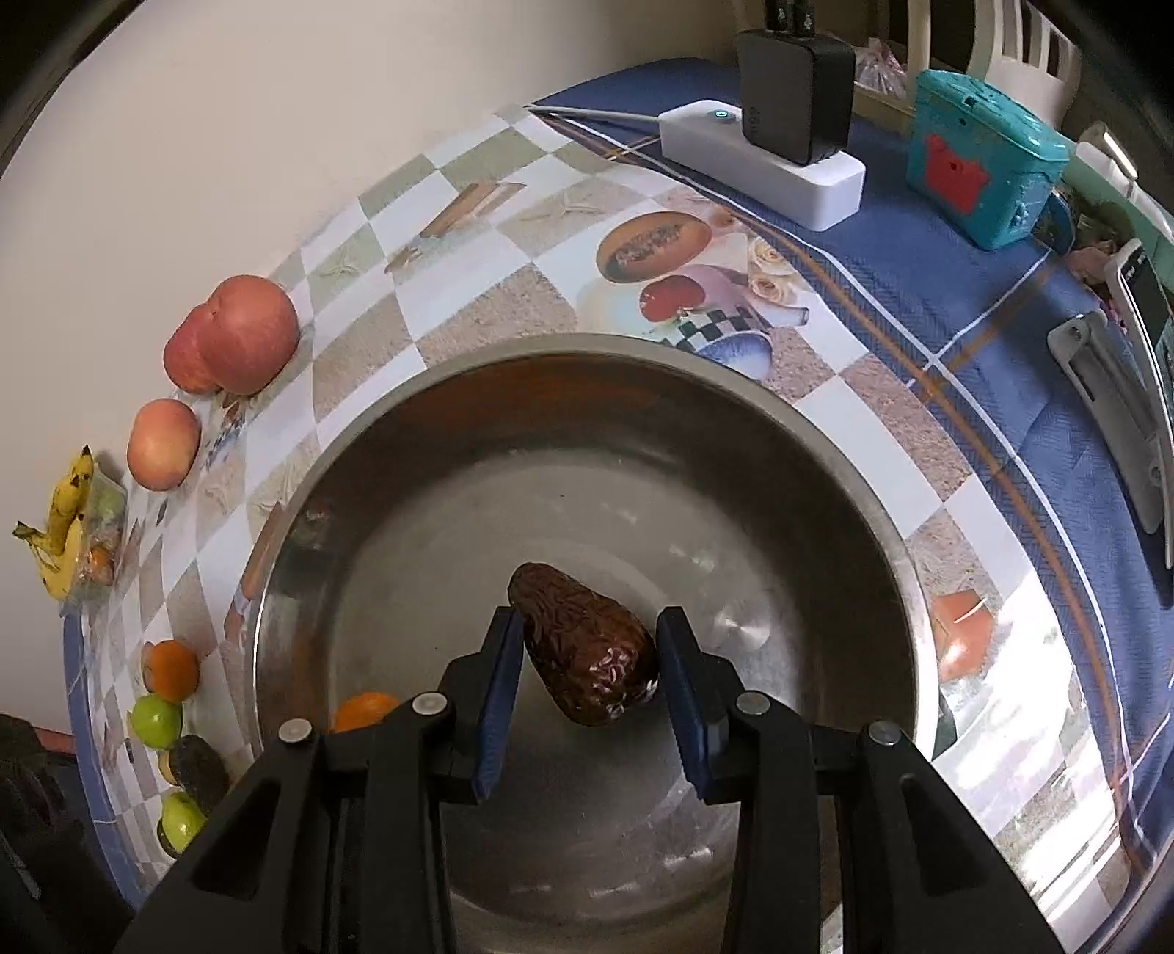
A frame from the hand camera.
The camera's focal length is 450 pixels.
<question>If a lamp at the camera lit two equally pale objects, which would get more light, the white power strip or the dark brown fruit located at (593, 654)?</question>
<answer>the dark brown fruit</answer>
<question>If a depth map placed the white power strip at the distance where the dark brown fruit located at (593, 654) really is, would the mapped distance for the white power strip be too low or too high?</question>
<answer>too low</answer>
